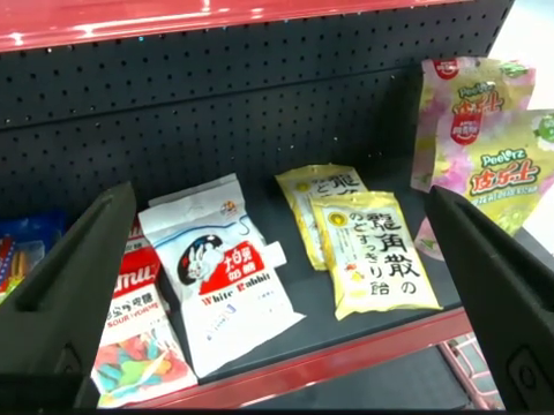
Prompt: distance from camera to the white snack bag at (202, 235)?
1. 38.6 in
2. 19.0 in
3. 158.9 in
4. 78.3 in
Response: 2.

